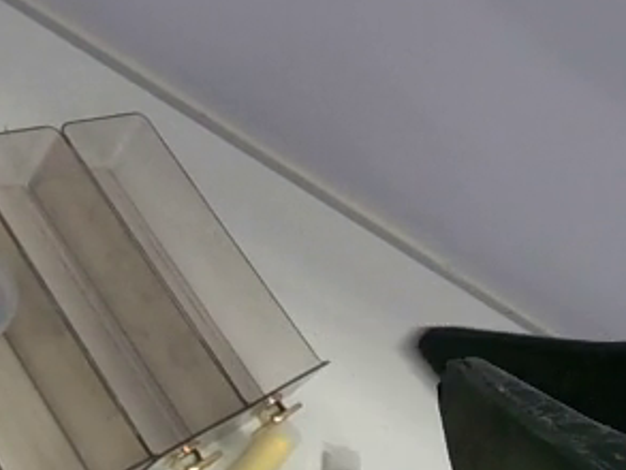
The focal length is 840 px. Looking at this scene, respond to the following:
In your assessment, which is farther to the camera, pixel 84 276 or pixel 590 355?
pixel 84 276

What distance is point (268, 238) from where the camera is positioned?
0.693m

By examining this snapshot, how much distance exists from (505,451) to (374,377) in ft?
1.809

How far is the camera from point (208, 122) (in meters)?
0.757

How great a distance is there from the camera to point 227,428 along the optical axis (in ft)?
1.666

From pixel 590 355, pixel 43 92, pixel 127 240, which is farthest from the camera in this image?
pixel 43 92

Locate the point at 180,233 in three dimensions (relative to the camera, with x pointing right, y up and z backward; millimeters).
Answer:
(-96, 0, -596)

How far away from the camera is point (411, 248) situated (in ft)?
2.727

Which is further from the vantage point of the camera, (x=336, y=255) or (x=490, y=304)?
(x=490, y=304)

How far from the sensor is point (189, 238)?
59.1cm

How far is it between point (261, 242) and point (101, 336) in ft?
0.632

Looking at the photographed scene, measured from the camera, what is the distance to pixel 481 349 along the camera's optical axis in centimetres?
31.2

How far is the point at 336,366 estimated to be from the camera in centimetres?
64.7

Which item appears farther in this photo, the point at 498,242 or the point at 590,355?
the point at 498,242

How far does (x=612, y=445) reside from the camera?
10.3 centimetres

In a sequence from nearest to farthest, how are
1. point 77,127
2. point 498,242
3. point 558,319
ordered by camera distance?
point 77,127, point 498,242, point 558,319

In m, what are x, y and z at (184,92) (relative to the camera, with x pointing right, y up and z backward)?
(-0.118, 0.129, -0.764)

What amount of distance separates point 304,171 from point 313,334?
20.3 centimetres

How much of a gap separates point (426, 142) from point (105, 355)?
38.0 cm

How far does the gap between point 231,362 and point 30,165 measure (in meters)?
0.192

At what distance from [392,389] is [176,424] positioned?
0.211 meters

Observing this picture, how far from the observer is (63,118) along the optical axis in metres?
0.630

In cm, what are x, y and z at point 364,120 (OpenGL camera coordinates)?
(4.4, 10.2, -76.7)
